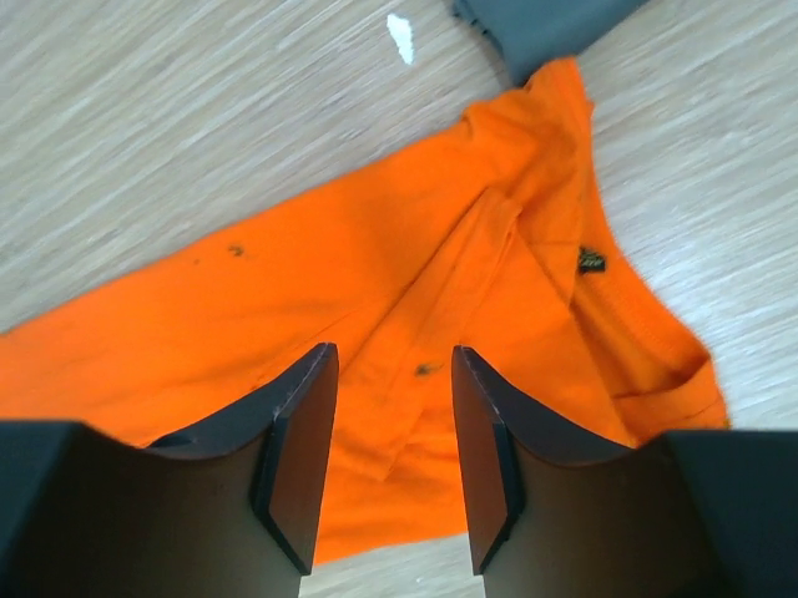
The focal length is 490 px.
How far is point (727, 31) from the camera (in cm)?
22.8
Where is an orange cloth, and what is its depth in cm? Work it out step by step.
Location: (442, 246)
Edge pixels: (274, 208), (423, 538)
Apparent size = sqrt((423 - 274)**2 + (538 - 208)**2) = 362 px
Actual size ~ 20.7 cm
Depth = focal length * actual size / apparent size = 490 * 20.7 / 362 = 28.0 cm
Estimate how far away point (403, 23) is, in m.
0.26
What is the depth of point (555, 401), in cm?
25.5
